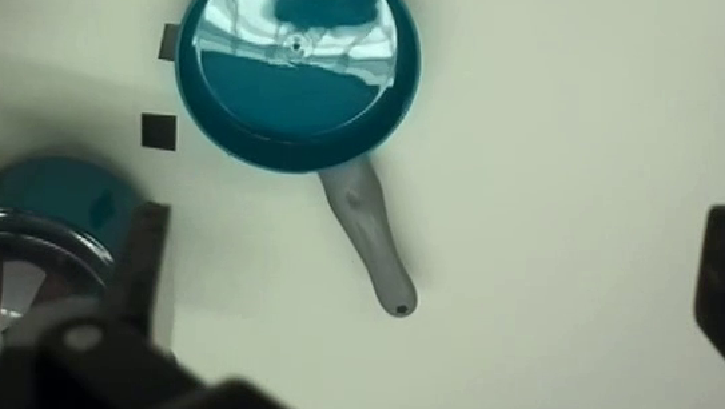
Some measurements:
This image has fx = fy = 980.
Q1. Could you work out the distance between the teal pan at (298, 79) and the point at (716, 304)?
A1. 13.1 in

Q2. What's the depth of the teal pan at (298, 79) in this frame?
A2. Looks like 18.7 in.

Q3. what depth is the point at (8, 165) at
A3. Its depth is about 19.6 in.

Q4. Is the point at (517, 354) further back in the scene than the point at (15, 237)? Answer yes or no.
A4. yes

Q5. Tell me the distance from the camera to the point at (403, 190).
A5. Estimated at 20.5 in.

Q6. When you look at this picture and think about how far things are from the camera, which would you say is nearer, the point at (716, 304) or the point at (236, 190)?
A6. the point at (716, 304)

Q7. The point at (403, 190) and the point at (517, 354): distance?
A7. approx 5.0 in

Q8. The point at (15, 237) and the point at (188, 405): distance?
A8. 13.6 in or so.

